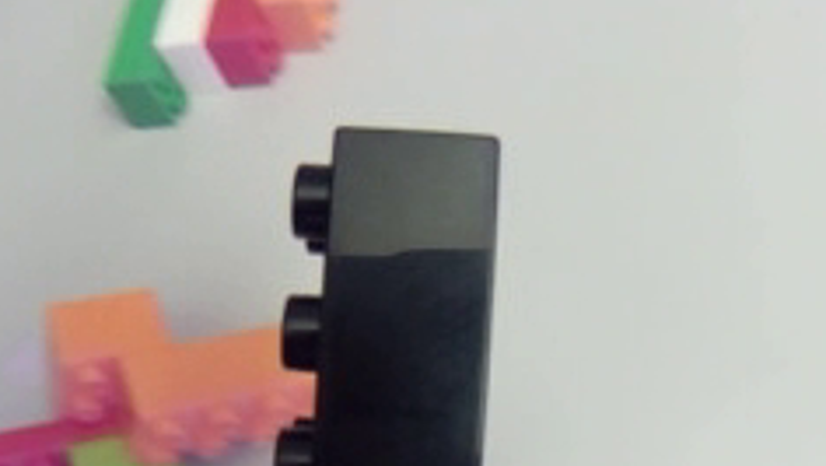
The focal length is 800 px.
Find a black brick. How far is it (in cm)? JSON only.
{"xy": [393, 390], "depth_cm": 10.3}
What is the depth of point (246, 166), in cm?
28.7
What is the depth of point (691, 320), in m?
0.236
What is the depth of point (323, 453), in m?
0.103
